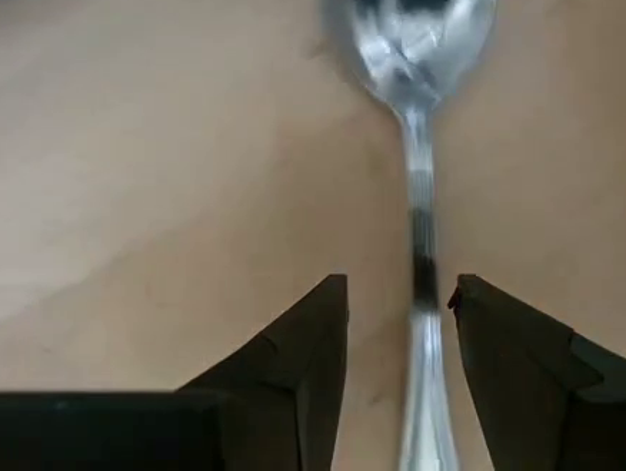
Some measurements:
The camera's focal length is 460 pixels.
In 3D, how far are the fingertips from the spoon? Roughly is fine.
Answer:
approximately 7cm
